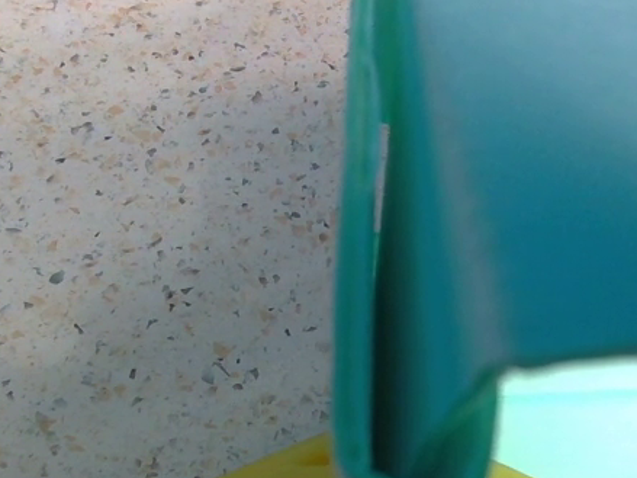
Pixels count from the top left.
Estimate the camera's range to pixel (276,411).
13cm
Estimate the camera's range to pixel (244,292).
14cm
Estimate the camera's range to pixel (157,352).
13cm
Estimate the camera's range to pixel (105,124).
16cm
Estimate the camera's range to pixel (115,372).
13cm
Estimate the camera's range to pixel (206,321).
14cm
